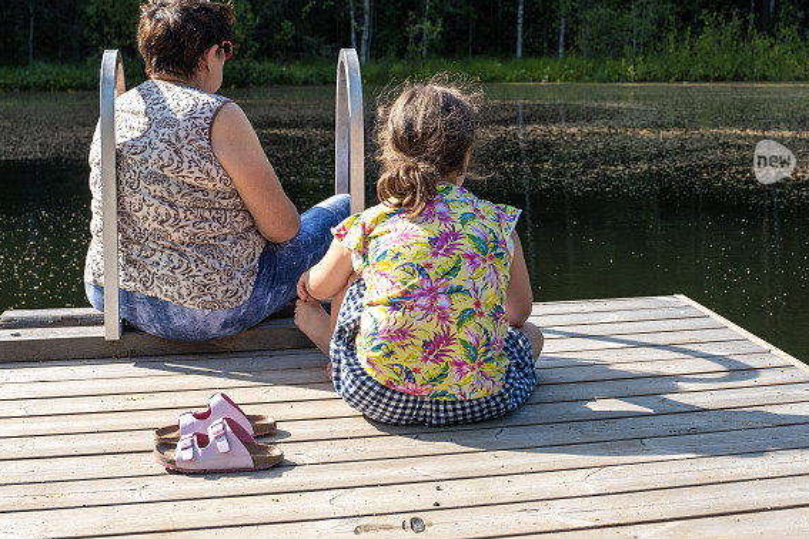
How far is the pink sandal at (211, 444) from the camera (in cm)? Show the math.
Edges: (154, 457), (281, 450)
Real size ≈ 25.0 cm
Size in the image = √((281 − 154)² + (457 − 450)²) = 127 px
Focal length ≈ 1130 px
Depth = focal length × real size / size in the image = 1130 × 25.0 / 127 = 222.4 cm
